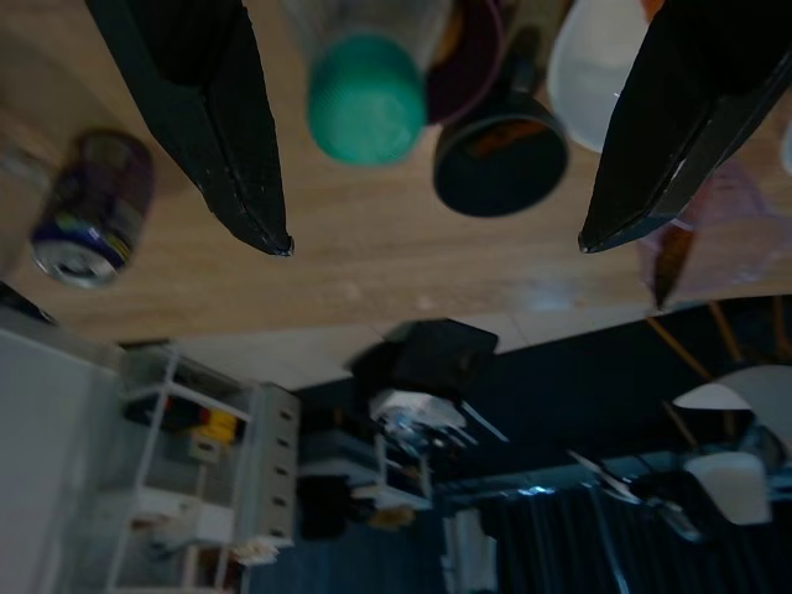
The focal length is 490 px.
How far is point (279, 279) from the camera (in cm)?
58.3
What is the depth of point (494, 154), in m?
0.375
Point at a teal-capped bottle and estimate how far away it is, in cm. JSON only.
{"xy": [366, 99], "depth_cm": 12.4}
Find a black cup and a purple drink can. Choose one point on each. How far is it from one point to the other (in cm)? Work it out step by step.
Black cup: pixel (501, 154), depth ≈ 37.4 cm
Purple drink can: pixel (93, 203), depth ≈ 36.9 cm
Offset across the image ≈ 31.1 cm
Depth offset = 37.4 − 36.9 = 0.5 cm
Distance = √(offset across the image² + depth offset²) = √(31.1² + 0.5²) = 31.1 cm
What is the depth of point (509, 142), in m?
0.368
